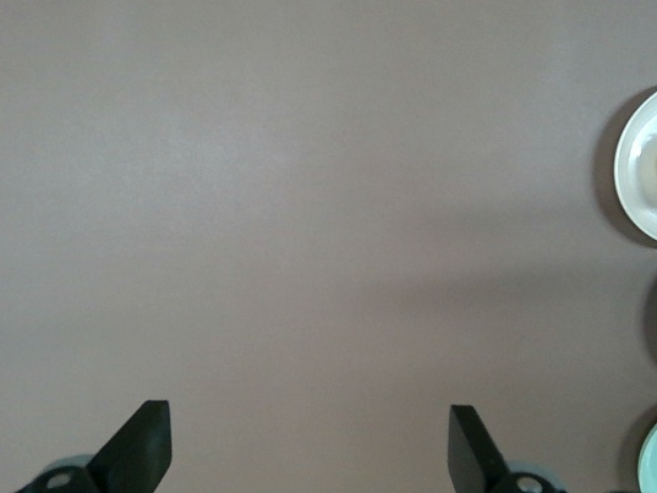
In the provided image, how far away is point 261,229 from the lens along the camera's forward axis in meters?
0.581

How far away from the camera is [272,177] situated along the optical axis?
1.882 feet

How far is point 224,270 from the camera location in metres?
0.589

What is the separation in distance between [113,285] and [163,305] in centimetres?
6.7

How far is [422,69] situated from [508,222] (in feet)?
0.688

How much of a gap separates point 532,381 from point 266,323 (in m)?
0.346

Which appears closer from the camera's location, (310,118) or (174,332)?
(310,118)

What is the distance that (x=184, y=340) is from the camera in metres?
0.601

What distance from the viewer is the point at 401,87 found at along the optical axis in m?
0.556

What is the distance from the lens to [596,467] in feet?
1.987

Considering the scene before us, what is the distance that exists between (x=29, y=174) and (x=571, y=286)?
680 millimetres

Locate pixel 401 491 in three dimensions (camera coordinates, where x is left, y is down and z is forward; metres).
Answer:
(-0.097, 0.322, 0.617)

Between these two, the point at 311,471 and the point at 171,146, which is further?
the point at 311,471

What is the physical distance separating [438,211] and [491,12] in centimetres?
23.7

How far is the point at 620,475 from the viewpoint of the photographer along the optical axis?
0.606 meters

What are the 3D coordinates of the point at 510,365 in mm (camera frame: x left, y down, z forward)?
(-231, 150, 593)

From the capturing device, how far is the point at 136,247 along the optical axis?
589 millimetres

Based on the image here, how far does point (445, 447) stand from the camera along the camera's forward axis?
0.608 meters

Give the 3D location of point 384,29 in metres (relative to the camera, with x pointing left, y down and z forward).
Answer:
(-0.066, -0.252, 0.550)

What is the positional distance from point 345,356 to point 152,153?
0.343m

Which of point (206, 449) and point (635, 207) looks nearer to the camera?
point (635, 207)
